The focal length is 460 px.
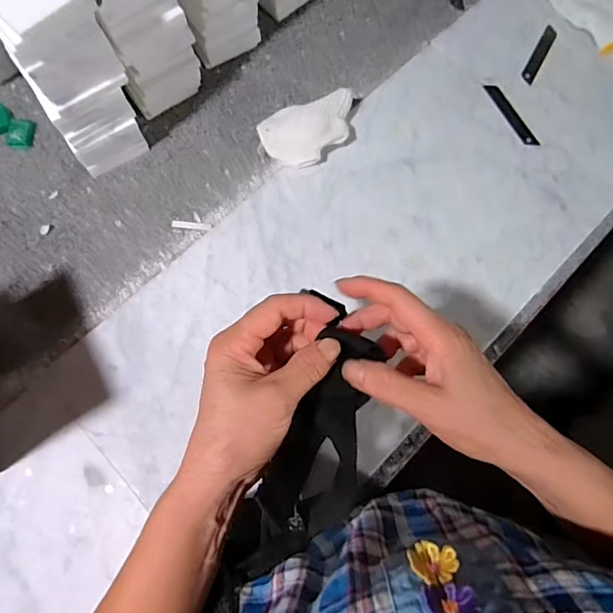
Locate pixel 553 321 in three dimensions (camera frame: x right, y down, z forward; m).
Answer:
(0.769, 0.044, 1.455)

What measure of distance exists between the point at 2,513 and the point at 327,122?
1.717 ft

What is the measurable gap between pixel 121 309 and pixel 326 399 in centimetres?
30.0

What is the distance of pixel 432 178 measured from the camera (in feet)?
1.797

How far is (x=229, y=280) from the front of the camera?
510 millimetres

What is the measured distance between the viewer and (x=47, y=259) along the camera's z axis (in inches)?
20.74

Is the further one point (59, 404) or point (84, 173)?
point (84, 173)

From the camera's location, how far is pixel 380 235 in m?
0.527

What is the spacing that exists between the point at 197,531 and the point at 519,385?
1.315 m

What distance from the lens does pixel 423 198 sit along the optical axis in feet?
1.773

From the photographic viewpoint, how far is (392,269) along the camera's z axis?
1.692 ft

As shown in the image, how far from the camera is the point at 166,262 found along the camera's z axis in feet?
1.714

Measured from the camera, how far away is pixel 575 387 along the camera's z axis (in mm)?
1370

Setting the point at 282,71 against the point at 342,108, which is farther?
the point at 282,71

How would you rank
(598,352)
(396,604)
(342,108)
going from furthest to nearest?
1. (598,352)
2. (342,108)
3. (396,604)

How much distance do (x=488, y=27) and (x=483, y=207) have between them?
0.274 meters

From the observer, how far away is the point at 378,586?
226 mm

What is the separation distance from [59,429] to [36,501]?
6.7 centimetres

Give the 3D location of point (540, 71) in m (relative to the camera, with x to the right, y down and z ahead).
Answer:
(0.304, -0.306, 0.590)

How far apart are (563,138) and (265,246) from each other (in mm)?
396

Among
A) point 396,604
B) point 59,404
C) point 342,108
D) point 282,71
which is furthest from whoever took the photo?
point 282,71

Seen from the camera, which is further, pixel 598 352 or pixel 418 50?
pixel 598 352

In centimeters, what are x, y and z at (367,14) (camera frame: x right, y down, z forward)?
(8.4, -40.3, 62.2)
